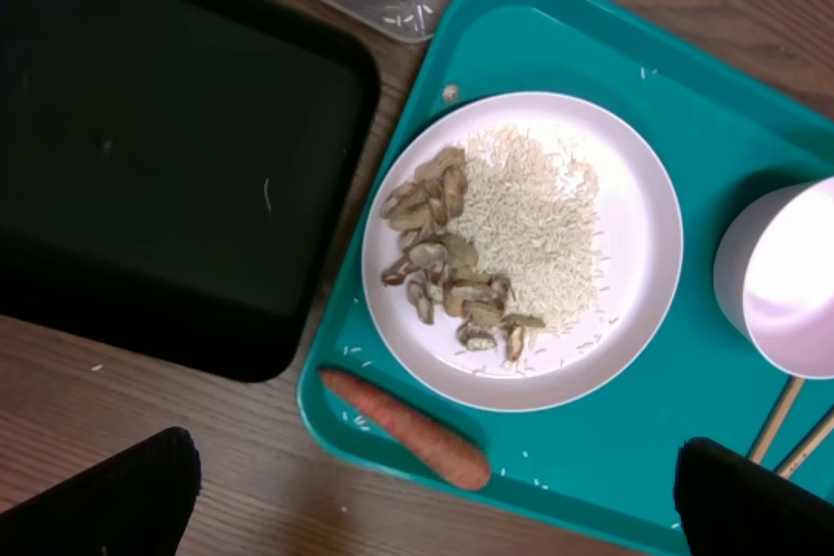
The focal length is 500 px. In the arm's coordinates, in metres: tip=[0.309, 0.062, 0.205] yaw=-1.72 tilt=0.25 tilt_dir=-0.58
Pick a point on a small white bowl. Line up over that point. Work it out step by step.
Small white bowl: at (823, 261)
Where the gripper would land: (399, 257)
Offset right in the image ≈ 0.274 m
Offset up in the image ≈ -0.004 m
Image right, in the arm's axes = (cos(yaw), sin(yaw)) = (cos(-1.72), sin(-1.72)) = (-0.149, -0.989)
Image up, in the arm's axes = (-sin(yaw), cos(yaw)) = (0.989, -0.149)
Move = offset right × image right + offset up × image up = 0.274 × (-0.149, -0.989) + (-0.004) × (0.989, -0.149) = (-0.045, -0.270) m
Goal = tip + move = (0.309, 0.062) + (-0.045, -0.270) = (0.264, -0.208) m
Distance to move = √((-0.045)² + (-0.270)²) = 0.274 m
Lined up before the move (within 0.02 m)? 0.274 ≥ 0.02, so no
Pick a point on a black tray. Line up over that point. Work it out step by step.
Black tray: at (133, 107)
Where the gripper would land: (399, 257)
Offset right in the image ≈ -0.142 m
Offset up in the image ≈ 0.081 m
Image right, in the arm's axes = (cos(yaw), sin(yaw)) = (cos(-1.72), sin(-1.72)) = (-0.149, -0.989)
Image up, in the arm's axes = (-sin(yaw), cos(yaw)) = (0.989, -0.149)
Move = offset right × image right + offset up × image up = -0.142 × (-0.149, -0.989) + 0.081 × (0.989, -0.149) = (0.101, 0.128) m
Goal = tip + move = (0.309, 0.062) + (0.101, 0.128) = (0.410, 0.190) m
Distance to move = √(0.101² + 0.128²) = 0.163 m
Lined up before the move (within 0.02 m)? 0.163 ≥ 0.02, so no
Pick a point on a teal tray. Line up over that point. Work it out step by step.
Teal tray: at (740, 141)
Where the gripper would land: (399, 257)
Offset right in the image ≈ 0.206 m
Offset up in the image ≈ 0.069 m
Image right, in the arm's axes = (cos(yaw), sin(yaw)) = (cos(-1.72), sin(-1.72)) = (-0.149, -0.989)
Image up, in the arm's axes = (-sin(yaw), cos(yaw)) = (0.989, -0.149)
Move = offset right × image right + offset up × image up = 0.206 × (-0.149, -0.989) + 0.069 × (0.989, -0.149) = (0.038, -0.214) m
Goal = tip + move = (0.309, 0.062) + (0.038, -0.214) = (0.347, -0.152) m
Distance to move = √(0.038² + (-0.214)²) = 0.217 m
Lined up before the move (within 0.02 m)? 0.217 ≥ 0.02, so no
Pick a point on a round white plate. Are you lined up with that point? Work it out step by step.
Round white plate: at (572, 362)
Where the gripper would land: (399, 257)
Offset right in the image ≈ 0.111 m
Offset up in the image ≈ -0.070 m
Image right, in the arm's axes = (cos(yaw), sin(yaw)) = (cos(-1.72), sin(-1.72)) = (-0.149, -0.989)
Image up, in the arm's axes = (-sin(yaw), cos(yaw)) = (0.989, -0.149)
Move = offset right × image right + offset up × image up = 0.111 × (-0.149, -0.989) + (-0.070) × (0.989, -0.149) = (-0.086, -0.099) m
Goal = tip + move = (0.309, 0.062) + (-0.086, -0.099) = (0.223, -0.037) m
Distance to move = √((-0.086)² + (-0.099)²) = 0.131 m
Lined up (within 0.02 m)? 0.131 ≥ 0.02, so no
